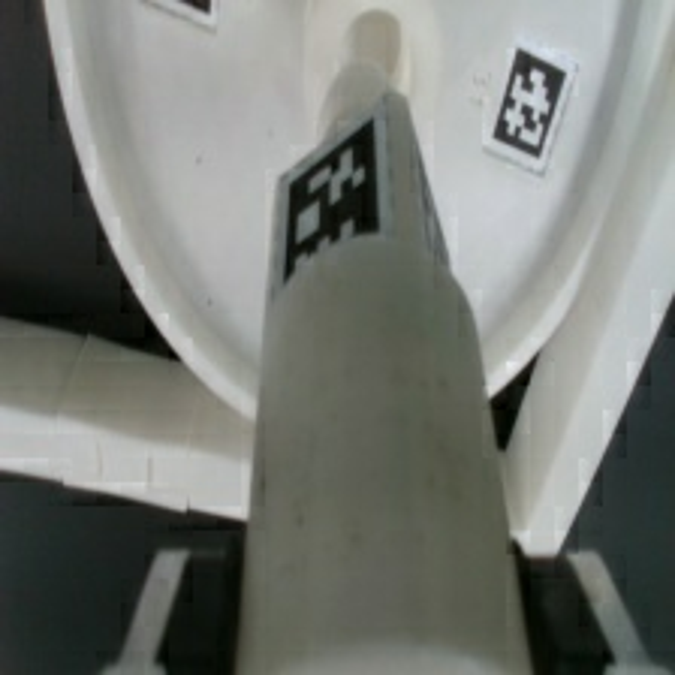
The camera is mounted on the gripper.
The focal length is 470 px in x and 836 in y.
In the actual world, pixel <106, 128> is how far from the leg at <369, 332>? about 13.3 cm
how far away is pixel <128, 339> from pixel <402, 586> about 17.9 cm
For this image, is the leg at <369, 332> less than 16 cm away from the camera? yep
Can you tell me whether pixel <106, 128> or pixel <402, 586> is closer to the camera? pixel <402, 586>
